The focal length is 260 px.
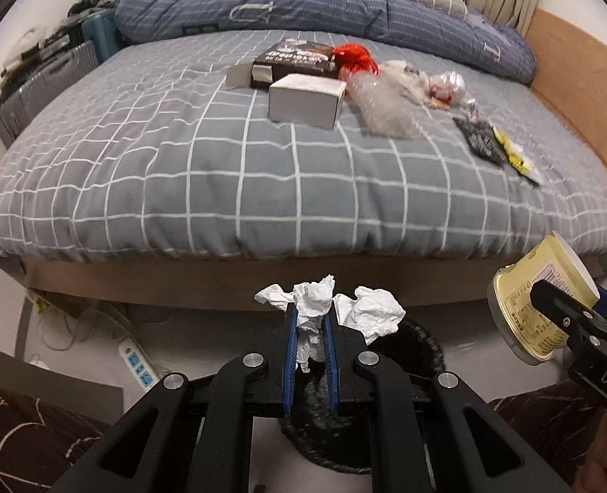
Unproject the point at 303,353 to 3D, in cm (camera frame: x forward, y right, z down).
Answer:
(12.5, 0.0, 5.5)

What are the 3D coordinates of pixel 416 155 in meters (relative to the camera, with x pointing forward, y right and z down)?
(0.222, 0.110, -0.089)

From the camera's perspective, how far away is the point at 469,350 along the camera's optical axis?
24.41 inches

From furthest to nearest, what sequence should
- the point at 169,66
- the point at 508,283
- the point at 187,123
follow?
the point at 169,66 > the point at 187,123 > the point at 508,283

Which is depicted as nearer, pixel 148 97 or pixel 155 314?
pixel 148 97

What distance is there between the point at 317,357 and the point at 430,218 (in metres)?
0.165

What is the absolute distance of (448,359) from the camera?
23.98 inches

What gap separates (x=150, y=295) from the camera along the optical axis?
1.198 feet

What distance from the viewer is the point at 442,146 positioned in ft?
0.765

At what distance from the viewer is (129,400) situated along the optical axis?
1.597 feet

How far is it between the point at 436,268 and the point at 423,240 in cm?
11.0

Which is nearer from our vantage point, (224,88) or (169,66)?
(224,88)

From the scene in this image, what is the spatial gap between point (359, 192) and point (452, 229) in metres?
0.102

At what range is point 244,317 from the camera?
0.653 meters

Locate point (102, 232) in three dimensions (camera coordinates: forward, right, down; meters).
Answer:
(0.199, -0.203, -0.015)

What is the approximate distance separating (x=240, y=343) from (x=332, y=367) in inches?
23.76

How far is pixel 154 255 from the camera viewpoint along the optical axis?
224 mm

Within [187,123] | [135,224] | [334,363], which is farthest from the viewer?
[187,123]

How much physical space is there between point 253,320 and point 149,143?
1.734 ft

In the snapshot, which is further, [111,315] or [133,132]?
[111,315]

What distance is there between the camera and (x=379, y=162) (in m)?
0.217

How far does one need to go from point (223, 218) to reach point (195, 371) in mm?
540

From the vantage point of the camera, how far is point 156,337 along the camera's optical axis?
0.597 meters
